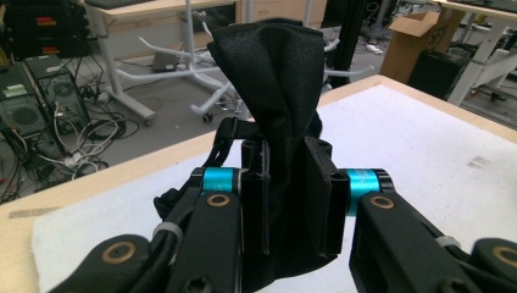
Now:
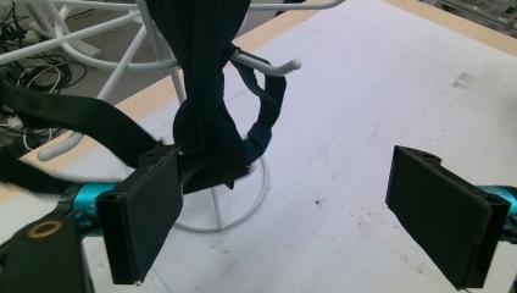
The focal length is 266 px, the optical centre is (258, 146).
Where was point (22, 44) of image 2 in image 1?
[96, 102]
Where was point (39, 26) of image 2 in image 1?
[112, 89]
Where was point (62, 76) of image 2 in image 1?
[118, 129]
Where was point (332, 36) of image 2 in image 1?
[358, 114]
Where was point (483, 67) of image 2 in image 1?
[497, 154]
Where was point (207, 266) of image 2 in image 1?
hidden
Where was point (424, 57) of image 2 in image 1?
[441, 140]
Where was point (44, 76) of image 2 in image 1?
[104, 128]
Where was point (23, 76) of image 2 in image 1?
[88, 126]
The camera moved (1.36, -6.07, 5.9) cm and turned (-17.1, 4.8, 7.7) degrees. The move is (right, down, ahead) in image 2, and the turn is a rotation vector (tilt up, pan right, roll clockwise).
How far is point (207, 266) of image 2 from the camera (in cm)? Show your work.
Match in image 1: hidden, so can't triangulate
Estimated depth ≈ 26.0 cm
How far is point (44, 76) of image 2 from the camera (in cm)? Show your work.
Match in image 1: (104, 128)
Lens distortion: small
Corrected for the turn = (104, 128) rotated by (17.1, -4.8, -7.7) degrees = (56, 67)
Shift in x = 56 - 44 = 12 px
Pixels from centre = 56 - 258 = -202 px
Depth = (focal length * move right - pixels from centre * move ahead) / shift = (266 * 1.36 - (-202) * 5.9) / 12 = (361.76 - (-1191.8)) / 12 = 1553.56 / 12 = 129.5 cm
